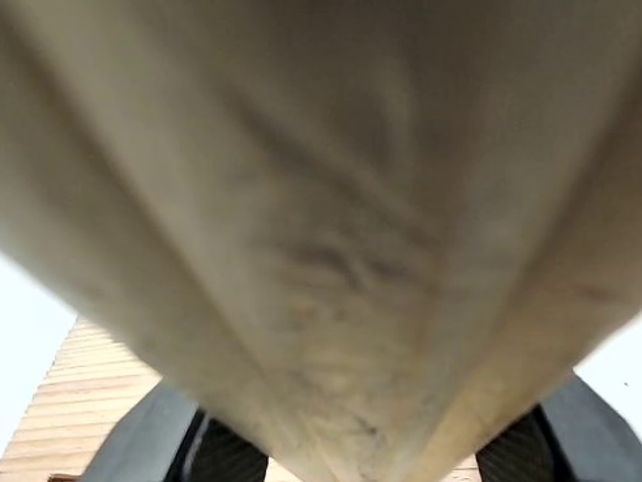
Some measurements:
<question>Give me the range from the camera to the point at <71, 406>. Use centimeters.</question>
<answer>About 18.9 cm from the camera.</answer>
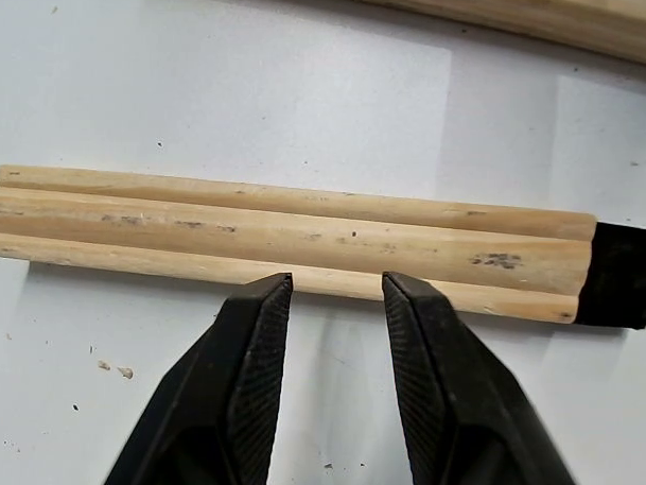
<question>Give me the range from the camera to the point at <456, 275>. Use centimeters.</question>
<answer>About 10.5 cm from the camera.</answer>
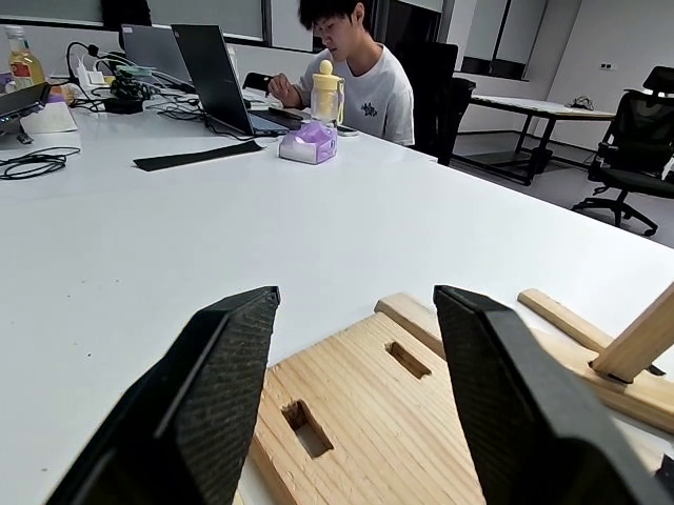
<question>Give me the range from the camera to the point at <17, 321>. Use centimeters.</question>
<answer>About 25.6 cm from the camera.</answer>
